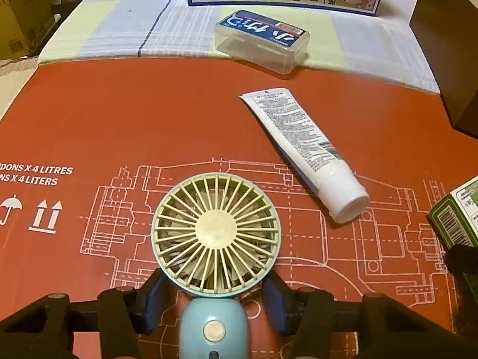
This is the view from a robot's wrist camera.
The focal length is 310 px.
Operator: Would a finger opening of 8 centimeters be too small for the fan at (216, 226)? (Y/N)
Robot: N
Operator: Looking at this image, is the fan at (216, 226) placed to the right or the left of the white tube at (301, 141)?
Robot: Left
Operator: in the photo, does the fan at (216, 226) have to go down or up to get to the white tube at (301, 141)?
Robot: Up
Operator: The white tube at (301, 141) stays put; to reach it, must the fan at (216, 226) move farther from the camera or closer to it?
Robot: Farther
